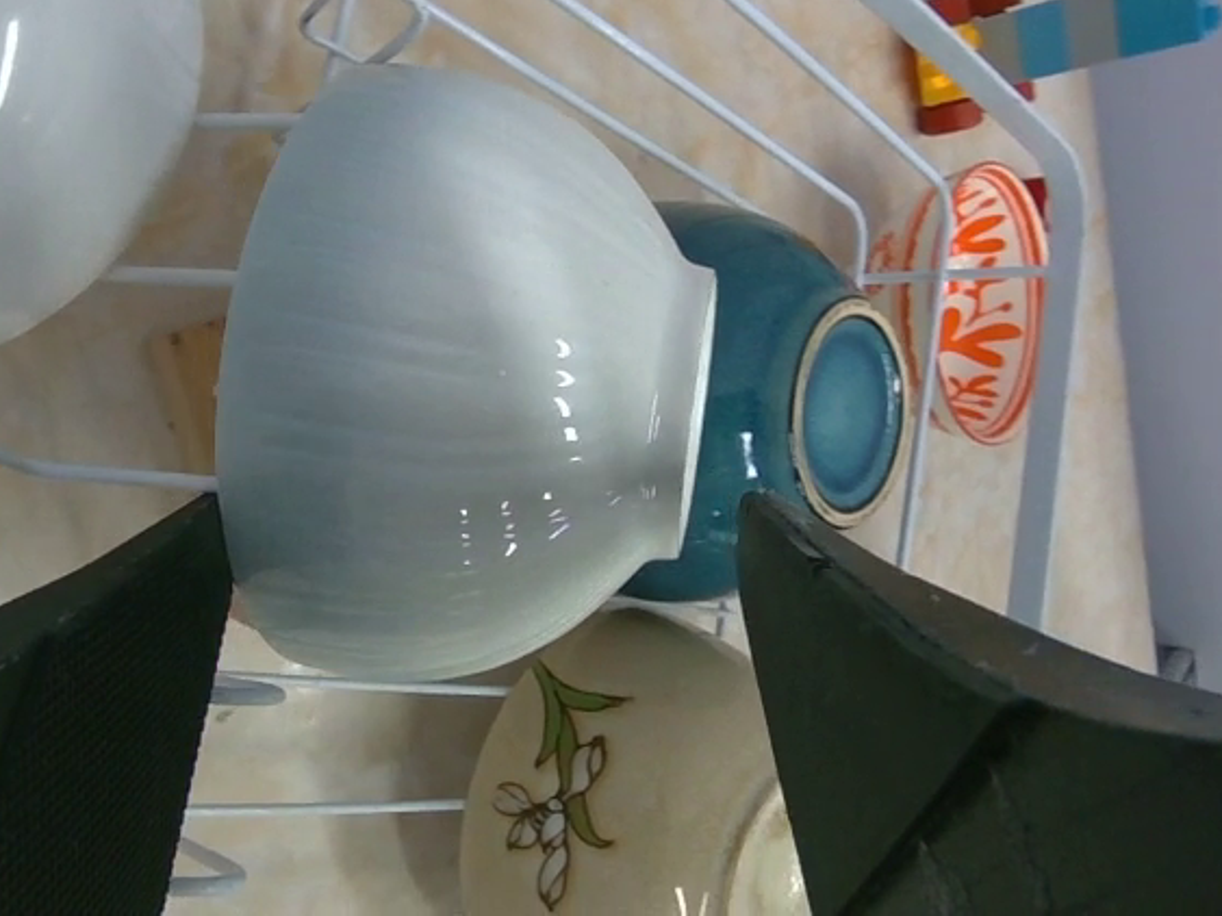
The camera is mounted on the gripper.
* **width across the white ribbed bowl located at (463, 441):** 7 centimetres
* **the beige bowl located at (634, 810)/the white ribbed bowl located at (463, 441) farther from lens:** The beige bowl
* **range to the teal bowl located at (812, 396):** 24 centimetres
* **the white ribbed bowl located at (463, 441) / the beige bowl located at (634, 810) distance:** 14 centimetres
